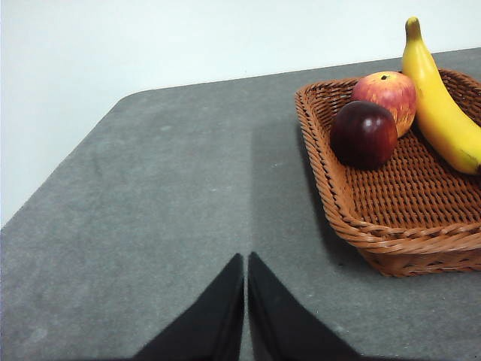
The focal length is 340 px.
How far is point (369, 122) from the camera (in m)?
0.32
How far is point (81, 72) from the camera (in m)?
0.70
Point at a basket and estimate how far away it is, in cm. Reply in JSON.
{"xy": [408, 213], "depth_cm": 28.9}
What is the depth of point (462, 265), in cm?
23.8
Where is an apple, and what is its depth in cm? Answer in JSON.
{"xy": [389, 89], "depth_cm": 35.4}
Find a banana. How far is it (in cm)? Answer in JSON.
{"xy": [453, 134], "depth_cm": 32.0}
